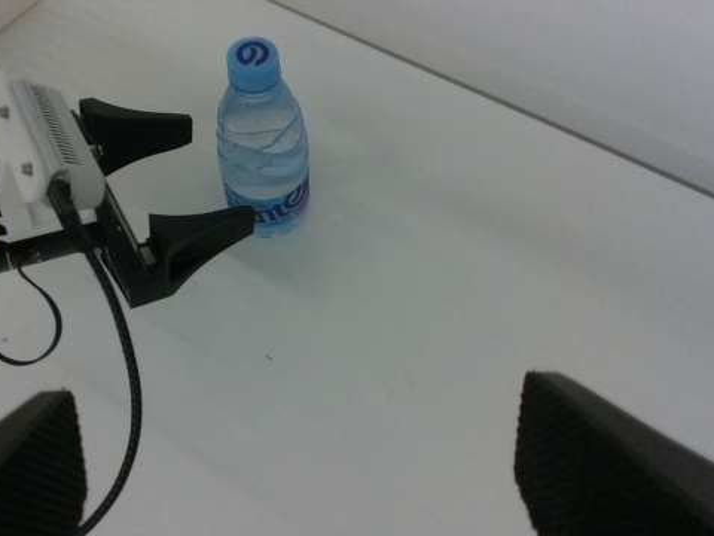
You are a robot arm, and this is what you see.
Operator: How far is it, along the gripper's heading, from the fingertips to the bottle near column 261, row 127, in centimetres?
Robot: 34.3 cm in the pointing direction.
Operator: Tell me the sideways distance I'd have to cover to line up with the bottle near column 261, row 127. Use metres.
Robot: 0.015 m left, more or less.
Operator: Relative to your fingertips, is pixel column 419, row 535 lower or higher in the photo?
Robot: In the photo, pixel column 419, row 535 appears lower than the fingertips.
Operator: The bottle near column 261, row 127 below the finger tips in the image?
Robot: No.
